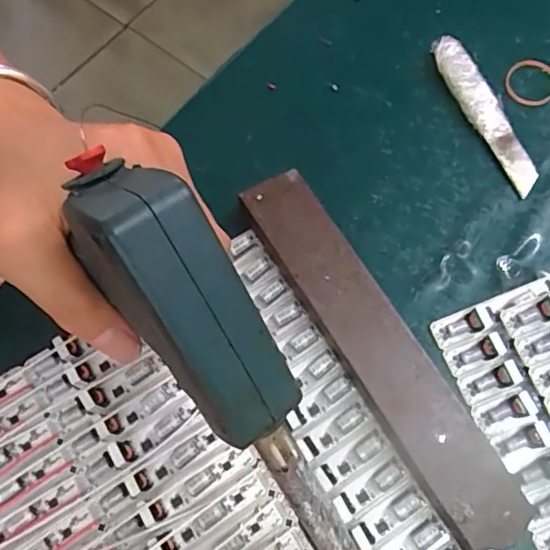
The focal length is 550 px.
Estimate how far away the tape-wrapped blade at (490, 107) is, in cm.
31.1
